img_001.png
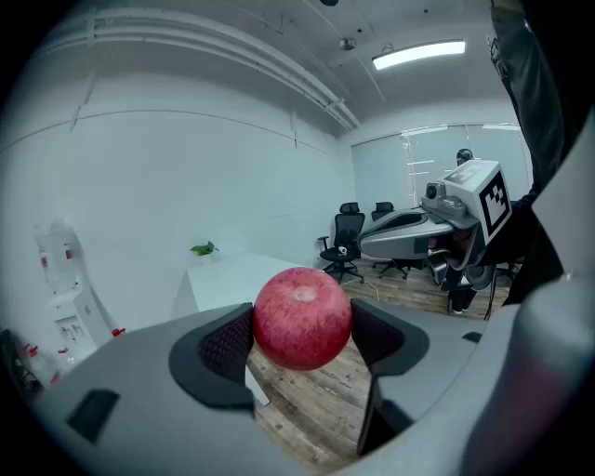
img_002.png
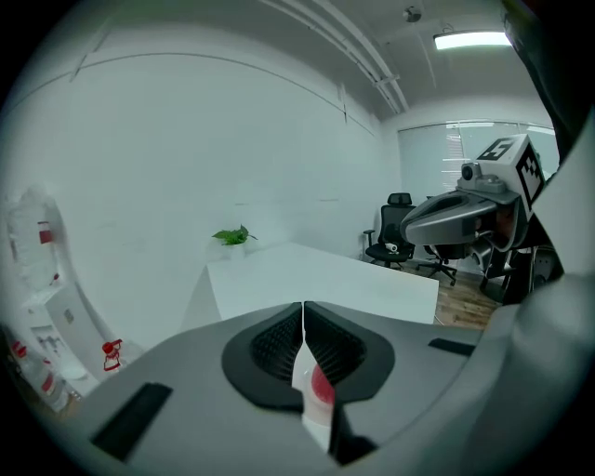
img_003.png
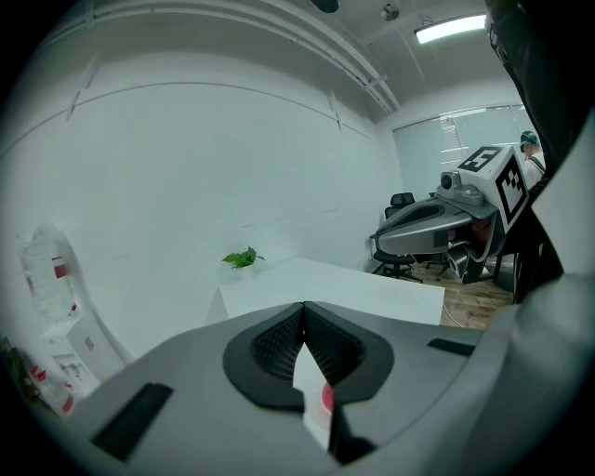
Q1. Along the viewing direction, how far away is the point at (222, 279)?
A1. It's roughly 2.5 ft from the lens.

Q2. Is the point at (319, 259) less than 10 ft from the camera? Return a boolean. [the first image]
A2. True

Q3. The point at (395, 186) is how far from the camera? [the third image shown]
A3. It's roughly 7.7 ft from the lens.

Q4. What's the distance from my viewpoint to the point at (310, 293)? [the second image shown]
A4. About 1.4 ft from the camera.

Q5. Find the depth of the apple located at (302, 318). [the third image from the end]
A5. Roughly 0.2 ft from the viewpoint.

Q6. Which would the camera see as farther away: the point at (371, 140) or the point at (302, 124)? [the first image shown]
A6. The point at (371, 140), I'd say.

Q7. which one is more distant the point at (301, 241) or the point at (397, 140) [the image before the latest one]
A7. The farther one is the point at (397, 140).

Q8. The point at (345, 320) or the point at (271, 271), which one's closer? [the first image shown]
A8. The point at (345, 320) is nearer the lens.

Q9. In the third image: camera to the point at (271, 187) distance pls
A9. Close to 3.2 ft.

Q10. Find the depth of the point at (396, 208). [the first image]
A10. Depth: 7.8 ft.

